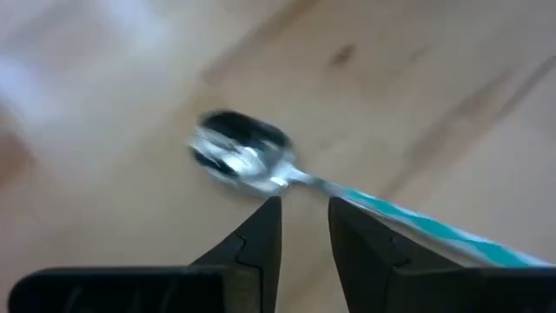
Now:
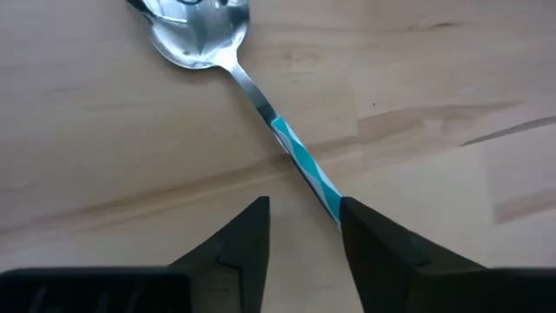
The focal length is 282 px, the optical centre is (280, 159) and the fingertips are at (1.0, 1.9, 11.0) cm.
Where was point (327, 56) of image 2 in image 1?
[352, 131]
